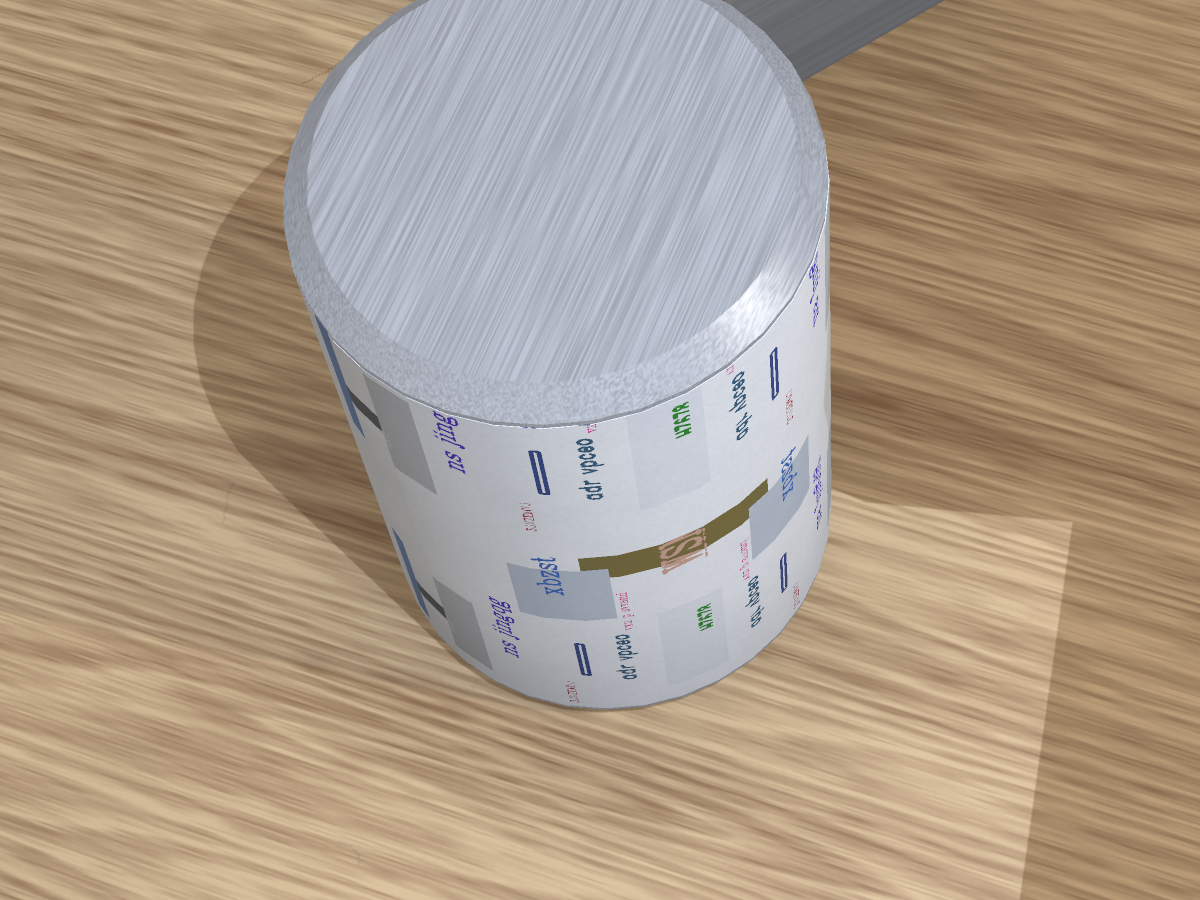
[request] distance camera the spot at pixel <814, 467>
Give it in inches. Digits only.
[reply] 15.6
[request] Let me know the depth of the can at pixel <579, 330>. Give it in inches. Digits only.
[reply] 13.2
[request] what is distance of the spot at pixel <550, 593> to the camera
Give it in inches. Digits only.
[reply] 15.1
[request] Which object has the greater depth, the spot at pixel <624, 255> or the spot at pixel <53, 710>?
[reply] spot at pixel <53, 710>
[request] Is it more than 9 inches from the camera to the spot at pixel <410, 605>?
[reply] Yes
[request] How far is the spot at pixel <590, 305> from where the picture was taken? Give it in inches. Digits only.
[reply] 13.3
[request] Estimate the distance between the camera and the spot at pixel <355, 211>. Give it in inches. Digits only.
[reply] 13.6
